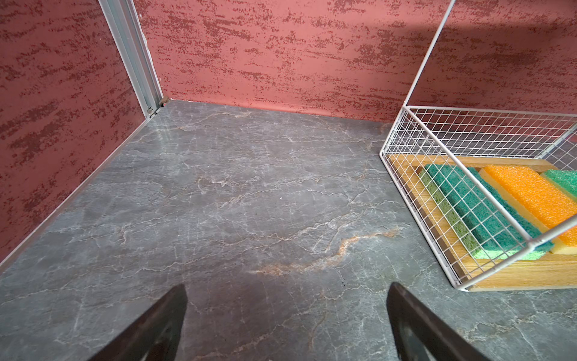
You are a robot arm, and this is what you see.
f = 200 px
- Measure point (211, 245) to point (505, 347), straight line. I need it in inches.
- Just about 11 in.
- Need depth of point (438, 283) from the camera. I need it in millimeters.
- 199 mm or so.
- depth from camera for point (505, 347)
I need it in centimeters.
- About 17 cm.
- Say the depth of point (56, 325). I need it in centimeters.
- Approximately 15 cm.
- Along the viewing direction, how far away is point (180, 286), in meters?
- About 0.09 m from the camera.
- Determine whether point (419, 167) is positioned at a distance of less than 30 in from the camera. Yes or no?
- Yes.
